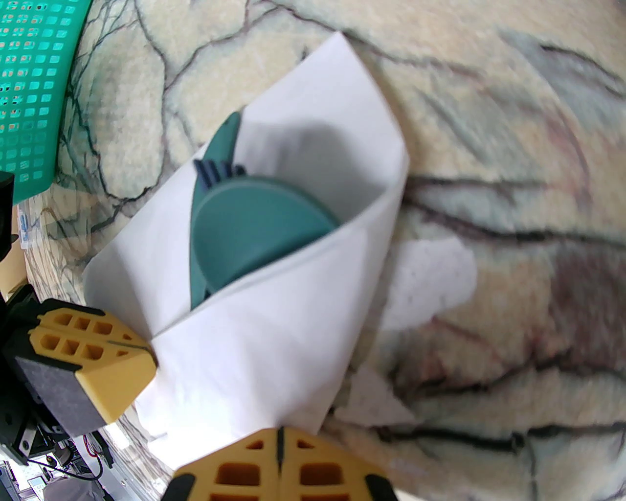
How far does the camera sit from the napkin at (274, 342)? -> 7.9 cm
How far does the camera sit from the spot at (60, 275)? -> 25.3 cm
How far does the camera sit from the dark green spoon bowl at (254, 220)? -> 6.9 cm
How far does the camera sit from the spot at (96, 186)? -> 16.3 cm
How far does the camera sit from the spot at (298, 208)? -> 6.5 cm
How far does the camera sit from the spot at (363, 404)? -> 8.1 cm
Work out how far the spot at (190, 91) is from the camera's viewpoint. -> 10.1 cm
What depth would a depth sensor at the camera report for the spot at (417, 312)? -> 6.8 cm
